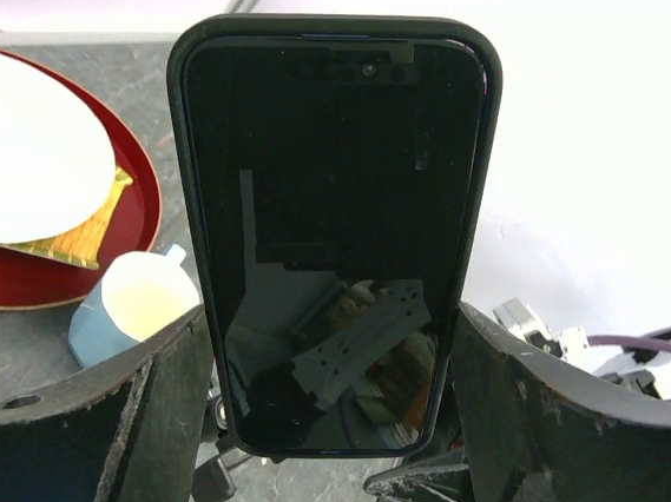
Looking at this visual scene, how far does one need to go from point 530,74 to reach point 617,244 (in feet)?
1.009

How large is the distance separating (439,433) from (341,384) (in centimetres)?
31.7

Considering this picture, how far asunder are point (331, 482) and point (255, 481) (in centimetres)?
10.8

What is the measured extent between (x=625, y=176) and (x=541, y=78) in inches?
7.77

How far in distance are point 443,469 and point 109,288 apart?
0.932 feet

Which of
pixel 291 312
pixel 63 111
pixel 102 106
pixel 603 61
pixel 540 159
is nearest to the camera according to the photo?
pixel 291 312

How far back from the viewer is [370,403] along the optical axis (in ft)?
0.512

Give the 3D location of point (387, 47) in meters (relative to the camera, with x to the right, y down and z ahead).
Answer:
(0.011, -0.044, 0.099)

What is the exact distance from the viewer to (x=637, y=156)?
0.680 meters

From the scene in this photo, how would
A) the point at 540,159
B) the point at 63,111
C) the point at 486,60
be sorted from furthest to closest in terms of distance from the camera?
the point at 540,159, the point at 63,111, the point at 486,60

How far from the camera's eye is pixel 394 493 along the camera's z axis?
1.131 feet

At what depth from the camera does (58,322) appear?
42.4 centimetres

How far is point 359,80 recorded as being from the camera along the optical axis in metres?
0.103

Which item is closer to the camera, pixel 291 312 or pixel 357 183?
pixel 357 183

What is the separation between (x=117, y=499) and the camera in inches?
3.08

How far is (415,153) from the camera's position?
0.112 meters

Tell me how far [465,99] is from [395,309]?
6.2 centimetres

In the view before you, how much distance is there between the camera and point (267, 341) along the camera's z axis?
142 mm

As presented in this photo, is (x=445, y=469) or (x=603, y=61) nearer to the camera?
(x=445, y=469)

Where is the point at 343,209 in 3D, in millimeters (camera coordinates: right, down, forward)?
(2, -11, 120)

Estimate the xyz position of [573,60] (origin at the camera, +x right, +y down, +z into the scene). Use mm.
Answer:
(349, -279, 667)

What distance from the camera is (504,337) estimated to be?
10.7 cm

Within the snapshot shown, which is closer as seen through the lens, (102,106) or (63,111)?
(63,111)
